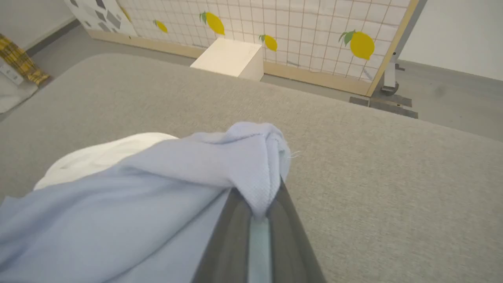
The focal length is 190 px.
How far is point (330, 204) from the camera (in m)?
0.211
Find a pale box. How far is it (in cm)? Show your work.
Position in the image: (230, 59)
Edges: (204, 52), (263, 62)
Span in the image = √((263 − 204)² + (62 − 52)²) = 60 px
Physical span ≈ 26.0 cm
Distance from the camera = focal length × physical span / span in the image = 190 × 26.0 / 60 = 82.3 cm
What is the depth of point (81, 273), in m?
0.158
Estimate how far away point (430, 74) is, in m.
0.785
